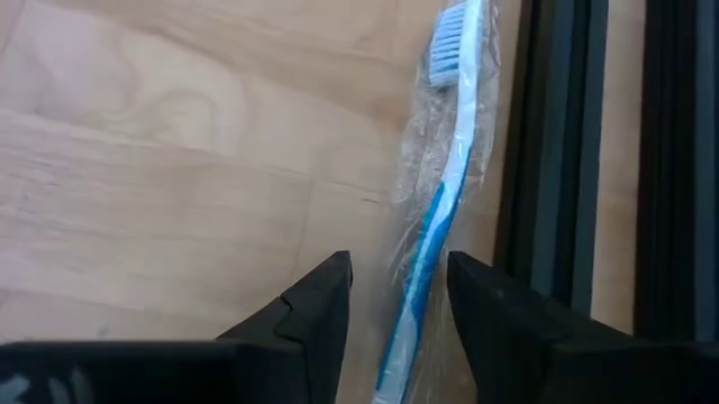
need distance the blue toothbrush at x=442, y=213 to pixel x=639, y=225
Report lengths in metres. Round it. About 0.07m.
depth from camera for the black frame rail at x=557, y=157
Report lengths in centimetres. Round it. About 10cm.
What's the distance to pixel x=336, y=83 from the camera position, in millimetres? About 110mm.
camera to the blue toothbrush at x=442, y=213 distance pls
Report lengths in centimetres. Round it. About 10cm.
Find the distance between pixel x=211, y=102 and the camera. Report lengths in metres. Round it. About 0.10m.
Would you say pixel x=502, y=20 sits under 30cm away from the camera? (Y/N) Y.
